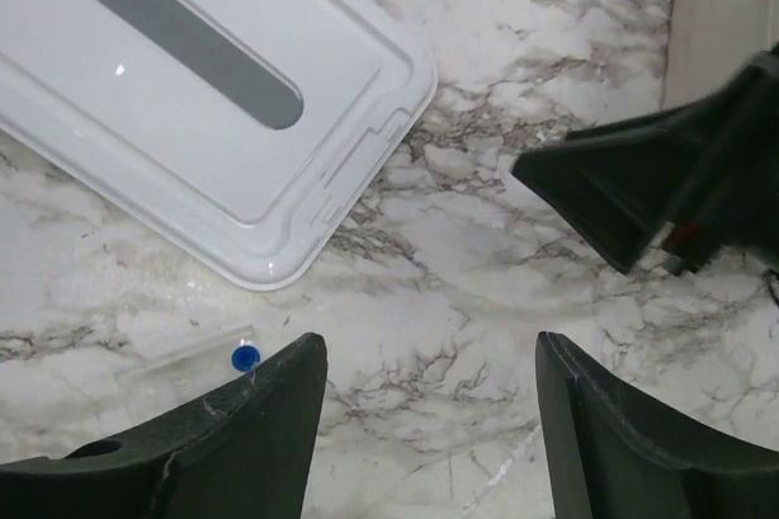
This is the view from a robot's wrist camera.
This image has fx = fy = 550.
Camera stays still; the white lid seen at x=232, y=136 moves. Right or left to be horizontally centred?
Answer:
right
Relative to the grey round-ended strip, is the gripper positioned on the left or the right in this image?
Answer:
right
